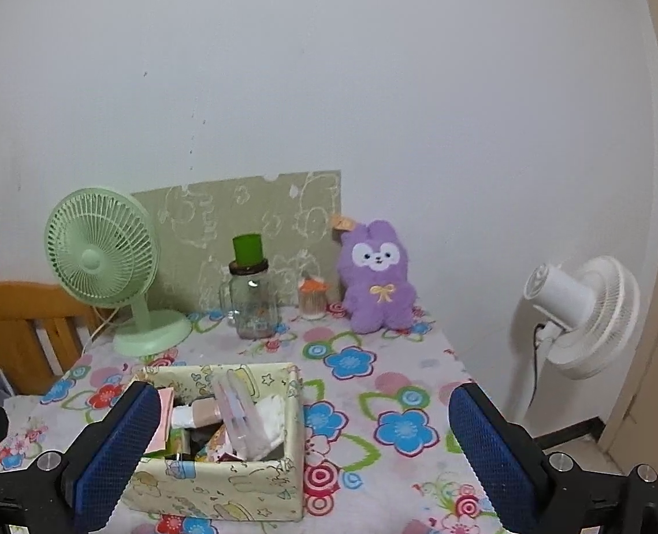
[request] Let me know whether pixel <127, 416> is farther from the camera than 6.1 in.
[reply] No
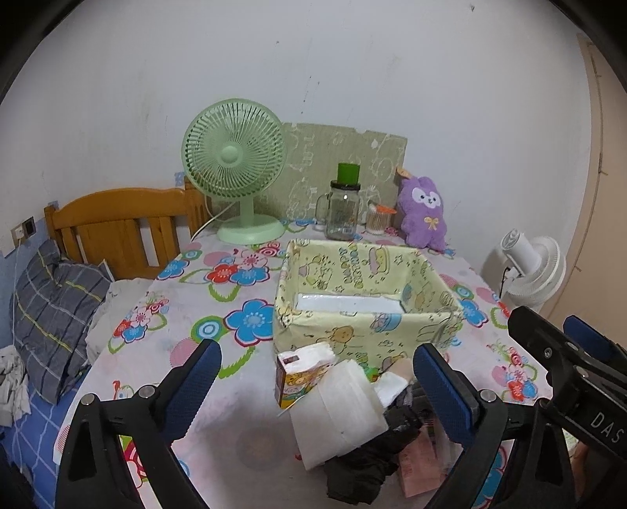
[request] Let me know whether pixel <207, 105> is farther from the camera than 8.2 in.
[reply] Yes
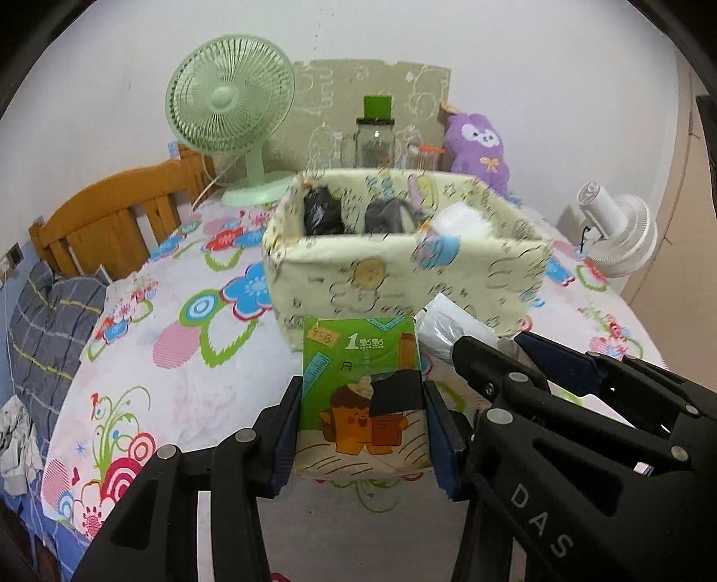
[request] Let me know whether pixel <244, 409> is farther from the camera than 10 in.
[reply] No
